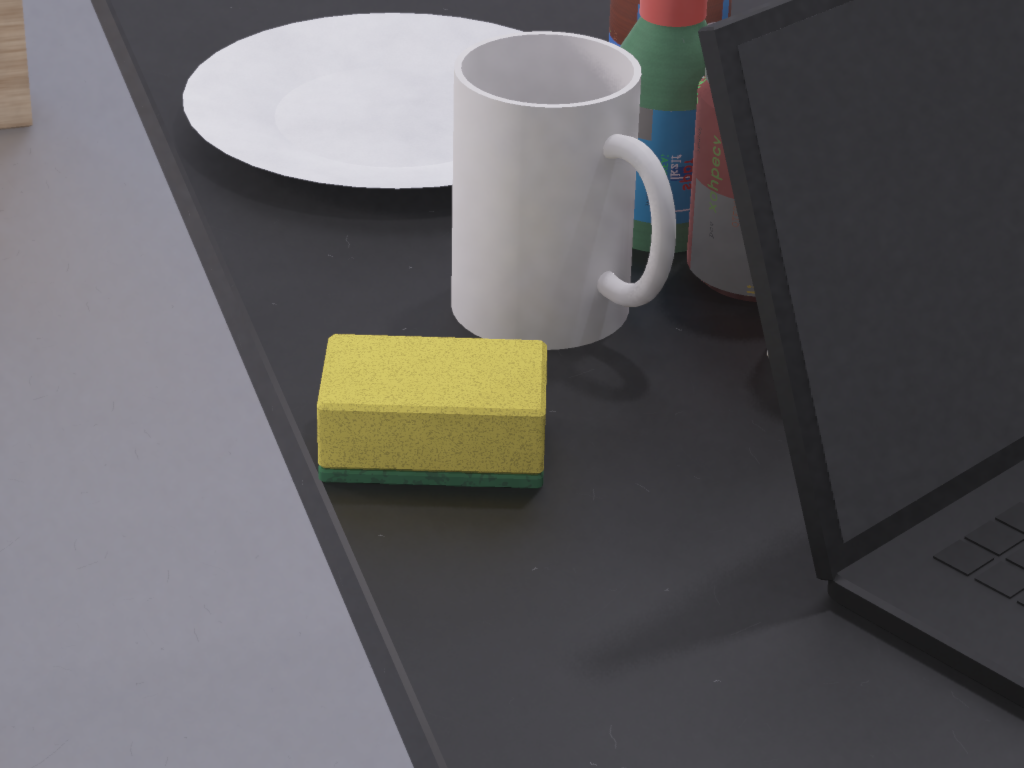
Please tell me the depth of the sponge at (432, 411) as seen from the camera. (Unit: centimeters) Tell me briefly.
96.0 centimeters.
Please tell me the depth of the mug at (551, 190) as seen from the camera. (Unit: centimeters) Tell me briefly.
103.2 centimeters.
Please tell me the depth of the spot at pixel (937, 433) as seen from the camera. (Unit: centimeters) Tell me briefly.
94.5 centimeters.
